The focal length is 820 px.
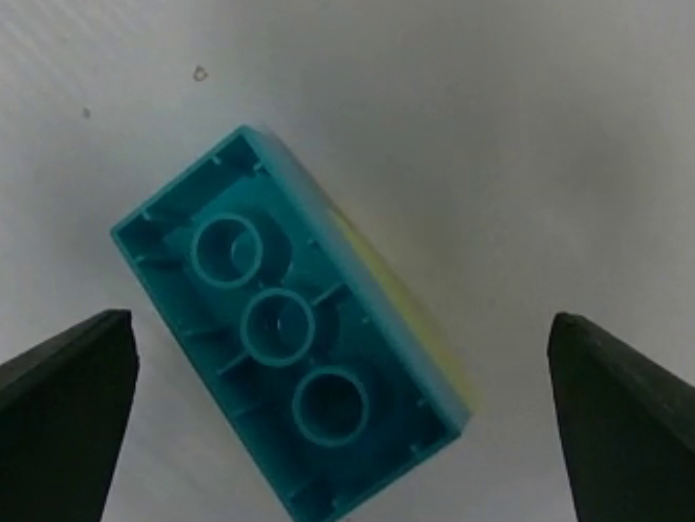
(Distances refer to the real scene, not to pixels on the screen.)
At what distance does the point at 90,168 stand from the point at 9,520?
0.08 metres

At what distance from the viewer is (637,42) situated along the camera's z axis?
0.519 ft

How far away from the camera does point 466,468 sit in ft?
0.64

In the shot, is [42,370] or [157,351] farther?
[157,351]

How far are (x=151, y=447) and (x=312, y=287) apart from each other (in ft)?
0.23

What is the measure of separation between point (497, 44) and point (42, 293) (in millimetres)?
104

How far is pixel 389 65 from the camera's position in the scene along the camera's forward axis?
156 millimetres

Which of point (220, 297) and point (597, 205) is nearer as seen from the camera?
point (220, 297)

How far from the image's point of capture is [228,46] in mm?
152

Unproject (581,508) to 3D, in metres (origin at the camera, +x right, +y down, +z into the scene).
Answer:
(0.036, 0.038, 0.126)

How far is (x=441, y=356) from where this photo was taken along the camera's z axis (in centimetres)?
18.2

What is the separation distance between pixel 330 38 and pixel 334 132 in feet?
0.06

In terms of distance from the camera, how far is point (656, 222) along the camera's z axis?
0.17 meters

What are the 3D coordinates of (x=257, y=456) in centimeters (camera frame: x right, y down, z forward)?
(-1.5, 3.2, 13.7)

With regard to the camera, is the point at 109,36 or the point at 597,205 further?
the point at 597,205

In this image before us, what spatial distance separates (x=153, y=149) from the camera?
0.16 m

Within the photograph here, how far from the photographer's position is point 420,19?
153 mm

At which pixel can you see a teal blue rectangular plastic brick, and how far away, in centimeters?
(291, 326), 14.2 centimeters
